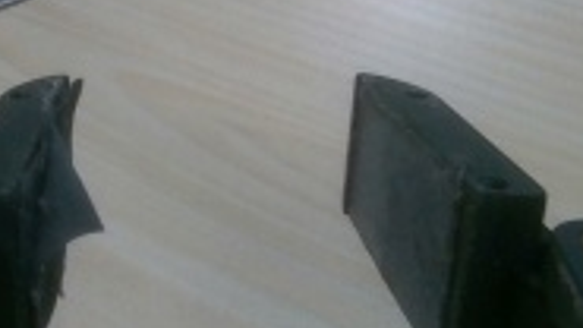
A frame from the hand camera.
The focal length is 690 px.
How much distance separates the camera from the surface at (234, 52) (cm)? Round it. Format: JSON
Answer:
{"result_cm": 26}
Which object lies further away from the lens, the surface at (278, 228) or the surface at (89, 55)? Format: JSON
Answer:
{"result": "surface at (89, 55)"}
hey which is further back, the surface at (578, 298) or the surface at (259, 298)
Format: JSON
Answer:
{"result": "surface at (259, 298)"}
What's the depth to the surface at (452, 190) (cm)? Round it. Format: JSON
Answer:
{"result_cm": 8}
